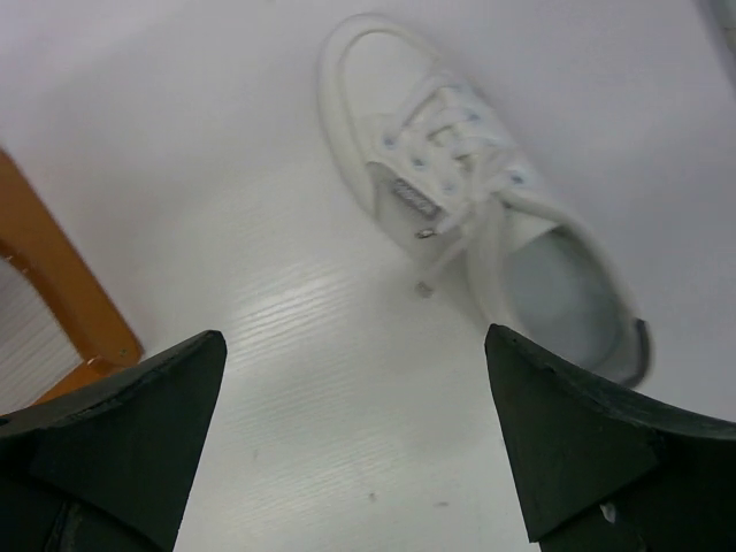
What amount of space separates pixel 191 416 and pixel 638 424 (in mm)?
103

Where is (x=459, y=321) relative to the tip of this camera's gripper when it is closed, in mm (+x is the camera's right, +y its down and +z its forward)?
(60, 7, 129)

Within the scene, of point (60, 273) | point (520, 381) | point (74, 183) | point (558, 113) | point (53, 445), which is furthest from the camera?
point (74, 183)

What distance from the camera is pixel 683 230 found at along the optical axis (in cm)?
25.9

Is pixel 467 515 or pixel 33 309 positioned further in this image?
pixel 33 309

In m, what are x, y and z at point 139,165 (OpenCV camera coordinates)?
(-0.154, -0.076, 0.301)

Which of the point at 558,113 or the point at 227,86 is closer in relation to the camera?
the point at 558,113

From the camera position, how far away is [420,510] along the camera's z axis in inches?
11.32

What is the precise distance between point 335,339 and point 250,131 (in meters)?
0.14

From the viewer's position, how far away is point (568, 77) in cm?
26.3

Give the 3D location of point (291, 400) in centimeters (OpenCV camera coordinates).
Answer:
(-5.1, 7.9, 29.5)

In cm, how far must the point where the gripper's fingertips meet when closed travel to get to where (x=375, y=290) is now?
13.6

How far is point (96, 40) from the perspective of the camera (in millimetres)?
301

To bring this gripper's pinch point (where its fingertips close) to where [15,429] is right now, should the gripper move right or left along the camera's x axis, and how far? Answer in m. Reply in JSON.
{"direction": "left", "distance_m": 0.050}

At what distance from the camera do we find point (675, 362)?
263 millimetres

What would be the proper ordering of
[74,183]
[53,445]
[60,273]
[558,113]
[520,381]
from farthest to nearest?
[74,183] → [60,273] → [558,113] → [520,381] → [53,445]

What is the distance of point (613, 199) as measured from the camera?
263mm

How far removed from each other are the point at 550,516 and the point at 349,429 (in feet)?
0.67

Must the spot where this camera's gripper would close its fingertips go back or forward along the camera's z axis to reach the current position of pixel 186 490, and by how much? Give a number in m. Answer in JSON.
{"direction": "back", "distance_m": 0.032}

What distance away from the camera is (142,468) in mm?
95

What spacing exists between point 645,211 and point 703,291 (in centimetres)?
5.7

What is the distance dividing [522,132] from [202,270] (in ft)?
0.71

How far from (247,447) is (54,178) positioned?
0.23 meters

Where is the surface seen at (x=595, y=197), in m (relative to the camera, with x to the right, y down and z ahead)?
(0.131, -0.048, 0.264)

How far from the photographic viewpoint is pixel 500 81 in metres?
0.27

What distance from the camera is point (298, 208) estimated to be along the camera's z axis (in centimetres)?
28.8
